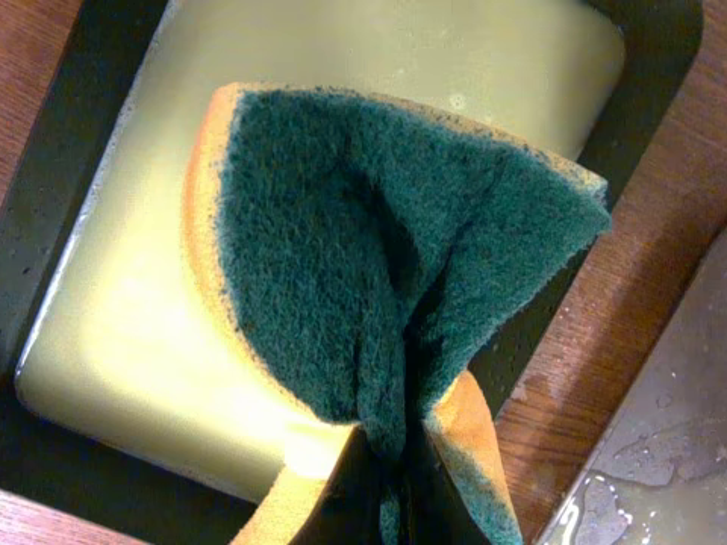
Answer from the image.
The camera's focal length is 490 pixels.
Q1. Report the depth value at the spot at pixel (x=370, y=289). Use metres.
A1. 0.092

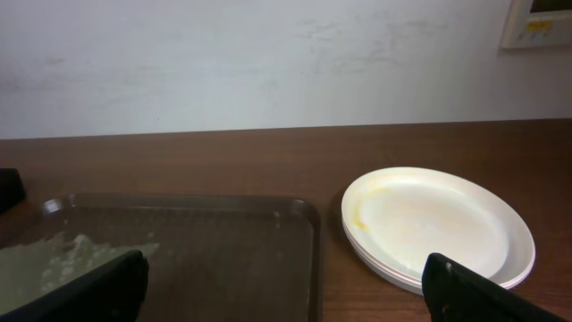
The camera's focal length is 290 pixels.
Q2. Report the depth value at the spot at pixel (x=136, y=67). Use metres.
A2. 0.594

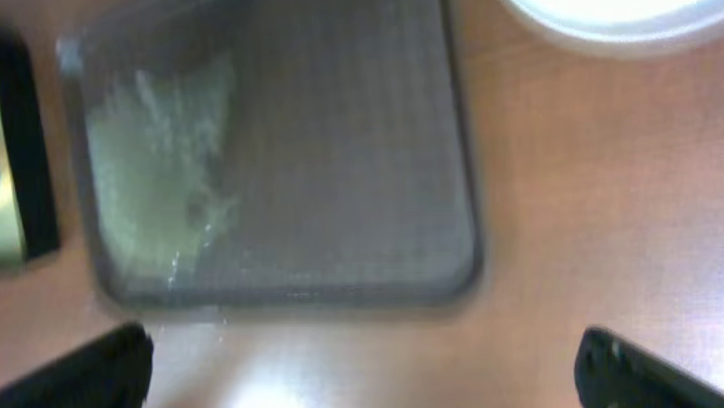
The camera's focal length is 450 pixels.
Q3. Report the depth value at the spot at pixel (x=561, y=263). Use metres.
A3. 0.293

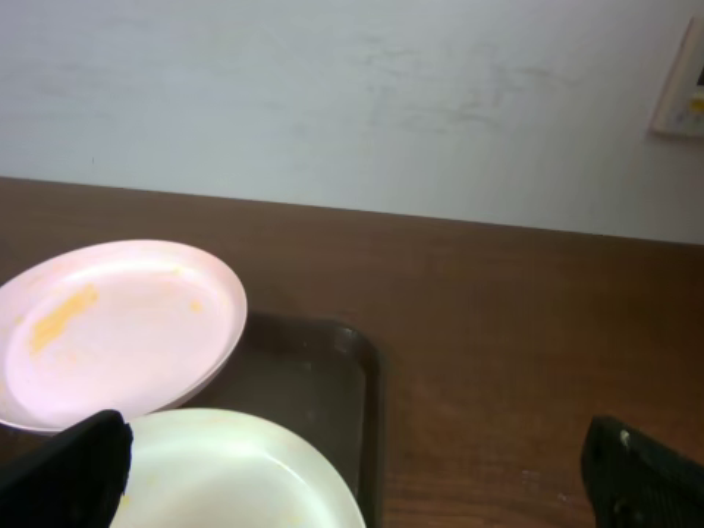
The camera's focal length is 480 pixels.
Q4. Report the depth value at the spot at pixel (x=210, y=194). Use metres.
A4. 0.632

